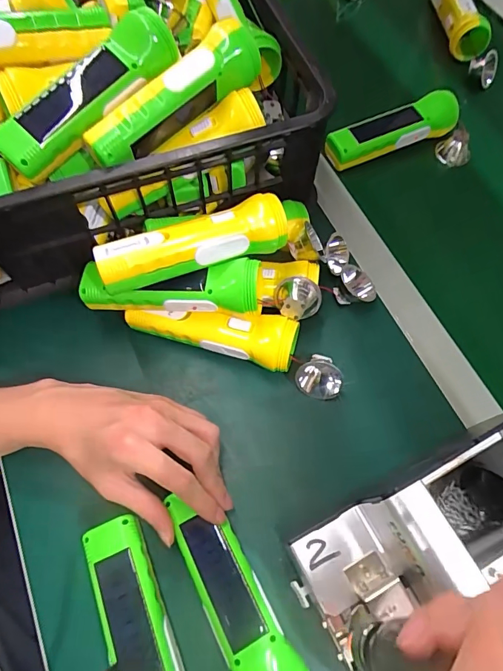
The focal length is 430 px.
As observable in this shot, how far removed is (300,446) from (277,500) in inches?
2.04

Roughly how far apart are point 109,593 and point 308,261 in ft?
1.063

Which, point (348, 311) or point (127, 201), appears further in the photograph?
point (348, 311)

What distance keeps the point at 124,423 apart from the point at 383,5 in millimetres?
805

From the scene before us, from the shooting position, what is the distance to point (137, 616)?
1.001 feet

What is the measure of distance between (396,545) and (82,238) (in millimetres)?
358

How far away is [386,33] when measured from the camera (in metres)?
0.775

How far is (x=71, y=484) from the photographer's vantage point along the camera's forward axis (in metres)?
0.386

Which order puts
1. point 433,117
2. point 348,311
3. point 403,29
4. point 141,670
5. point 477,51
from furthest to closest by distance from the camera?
point 403,29
point 477,51
point 433,117
point 348,311
point 141,670

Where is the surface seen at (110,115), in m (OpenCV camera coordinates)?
(-0.113, -0.176, 0.340)

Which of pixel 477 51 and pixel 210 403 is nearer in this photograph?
pixel 210 403

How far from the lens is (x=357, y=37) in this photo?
0.777m

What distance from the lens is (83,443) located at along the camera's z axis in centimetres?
33.5

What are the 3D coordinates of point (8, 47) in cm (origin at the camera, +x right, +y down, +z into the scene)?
(-19.5, -23.1, 34.1)

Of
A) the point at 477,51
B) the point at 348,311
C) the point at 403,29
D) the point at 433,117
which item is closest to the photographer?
the point at 348,311

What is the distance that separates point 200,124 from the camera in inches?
14.73

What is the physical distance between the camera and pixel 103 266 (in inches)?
13.43

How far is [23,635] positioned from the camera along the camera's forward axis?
1.330ft

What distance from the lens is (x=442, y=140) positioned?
542mm

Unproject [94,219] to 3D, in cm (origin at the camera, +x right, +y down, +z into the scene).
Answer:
(-15.7, -11.6, 42.5)

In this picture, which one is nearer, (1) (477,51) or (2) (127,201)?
(2) (127,201)

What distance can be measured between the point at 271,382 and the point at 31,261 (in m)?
0.259

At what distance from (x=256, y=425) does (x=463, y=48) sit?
0.617 m
